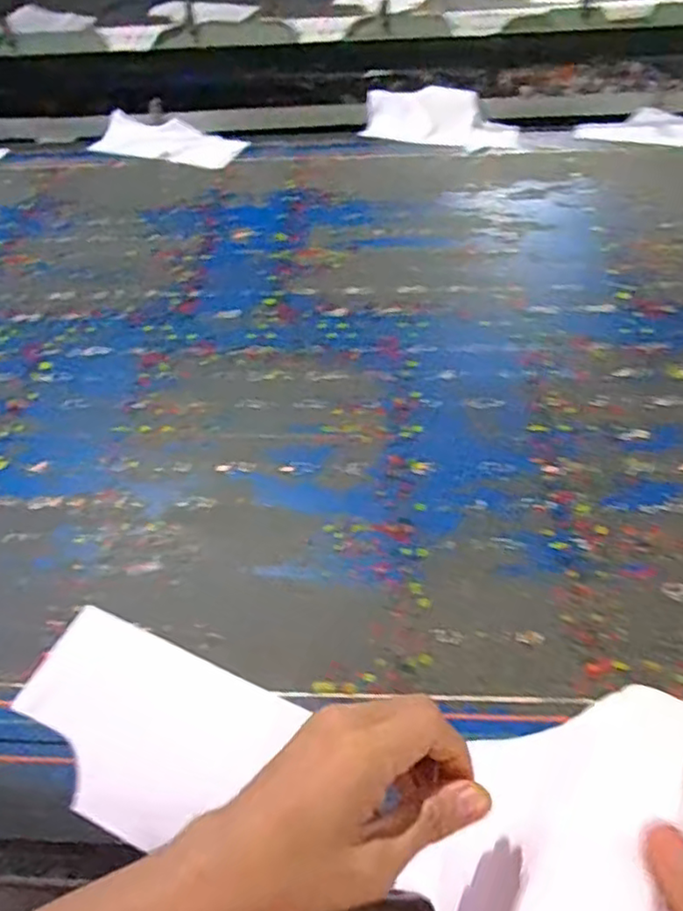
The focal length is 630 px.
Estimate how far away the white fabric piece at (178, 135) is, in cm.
135.4
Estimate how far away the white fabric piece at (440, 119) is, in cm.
126.8
